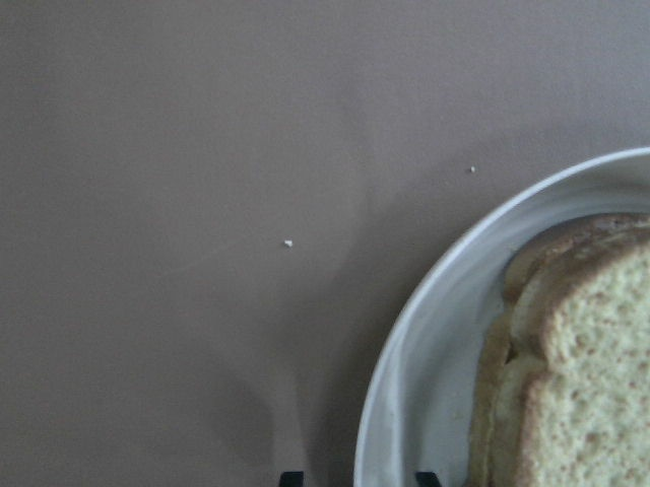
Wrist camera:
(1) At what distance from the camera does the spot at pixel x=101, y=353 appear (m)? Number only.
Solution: 0.153
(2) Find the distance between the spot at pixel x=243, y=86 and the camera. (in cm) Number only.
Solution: 14.9
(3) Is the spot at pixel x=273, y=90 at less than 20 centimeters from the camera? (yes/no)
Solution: Yes.
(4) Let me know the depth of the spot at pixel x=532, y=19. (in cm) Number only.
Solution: 15.9
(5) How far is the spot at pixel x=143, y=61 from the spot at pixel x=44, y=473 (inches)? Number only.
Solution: 5.4
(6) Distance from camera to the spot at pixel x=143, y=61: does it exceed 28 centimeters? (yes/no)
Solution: No.
